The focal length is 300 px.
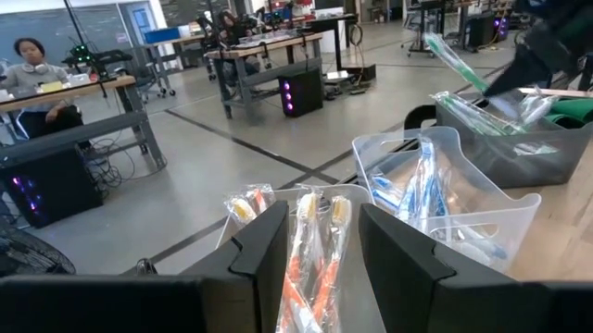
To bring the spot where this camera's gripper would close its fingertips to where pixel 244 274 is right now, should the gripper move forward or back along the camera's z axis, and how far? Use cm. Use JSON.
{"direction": "back", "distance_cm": 5.0}

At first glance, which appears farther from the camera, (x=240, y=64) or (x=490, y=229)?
(x=240, y=64)

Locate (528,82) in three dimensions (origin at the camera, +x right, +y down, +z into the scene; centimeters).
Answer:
(29.4, -11.0, 37.9)

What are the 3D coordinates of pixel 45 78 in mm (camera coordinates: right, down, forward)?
(-2207, -796, 2593)

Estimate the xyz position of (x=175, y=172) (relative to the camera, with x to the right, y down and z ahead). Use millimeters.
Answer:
(-1111, 30, 2711)

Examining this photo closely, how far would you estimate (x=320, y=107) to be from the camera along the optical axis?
150.81 inches

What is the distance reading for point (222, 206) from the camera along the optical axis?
6.853 ft

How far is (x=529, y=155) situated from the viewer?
1.225ft

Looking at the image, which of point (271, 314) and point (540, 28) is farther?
point (540, 28)

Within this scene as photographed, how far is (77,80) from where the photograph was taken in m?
2.41

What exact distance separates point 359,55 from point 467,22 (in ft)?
6.91

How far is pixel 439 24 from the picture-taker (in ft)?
18.68

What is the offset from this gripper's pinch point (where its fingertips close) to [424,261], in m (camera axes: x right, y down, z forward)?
(0.017, 0.001, -0.045)

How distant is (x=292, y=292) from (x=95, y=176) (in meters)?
2.89

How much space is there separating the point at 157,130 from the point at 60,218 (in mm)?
1939

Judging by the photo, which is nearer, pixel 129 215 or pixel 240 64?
pixel 129 215

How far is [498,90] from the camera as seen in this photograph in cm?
40.8

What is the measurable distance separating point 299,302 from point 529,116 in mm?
455

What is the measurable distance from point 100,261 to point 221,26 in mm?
2975

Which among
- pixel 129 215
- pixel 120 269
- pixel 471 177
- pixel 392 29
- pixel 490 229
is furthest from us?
pixel 392 29

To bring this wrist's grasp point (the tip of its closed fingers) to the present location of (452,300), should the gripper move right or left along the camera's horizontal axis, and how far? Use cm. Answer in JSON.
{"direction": "right", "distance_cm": 1.7}

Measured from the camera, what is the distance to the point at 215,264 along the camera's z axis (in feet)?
0.21

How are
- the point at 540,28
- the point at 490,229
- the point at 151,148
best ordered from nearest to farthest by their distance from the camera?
the point at 490,229
the point at 540,28
the point at 151,148

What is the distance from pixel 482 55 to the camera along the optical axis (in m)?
5.00

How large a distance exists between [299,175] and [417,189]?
1972 mm

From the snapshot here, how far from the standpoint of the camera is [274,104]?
423.3 centimetres

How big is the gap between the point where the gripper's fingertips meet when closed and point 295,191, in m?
0.20
